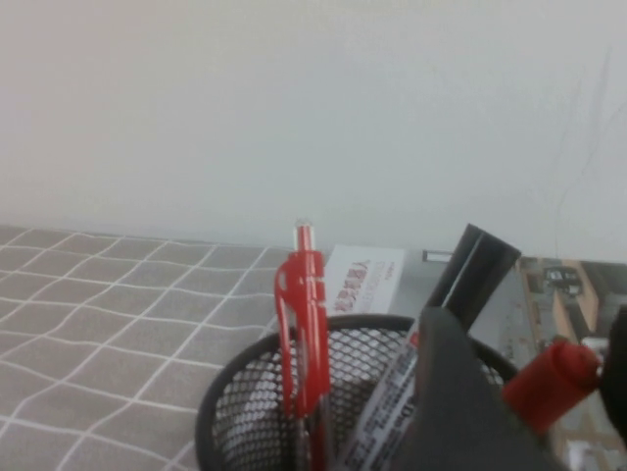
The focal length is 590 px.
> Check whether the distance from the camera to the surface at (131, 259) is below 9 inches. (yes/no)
no
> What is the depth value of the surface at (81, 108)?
20.5 inches
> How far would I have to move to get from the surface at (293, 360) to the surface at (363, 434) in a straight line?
1.2 inches
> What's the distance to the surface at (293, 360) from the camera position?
7.6 inches
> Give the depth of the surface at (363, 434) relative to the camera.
7.2 inches
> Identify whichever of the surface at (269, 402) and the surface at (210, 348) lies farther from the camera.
the surface at (210, 348)
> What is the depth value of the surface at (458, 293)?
6.7 inches
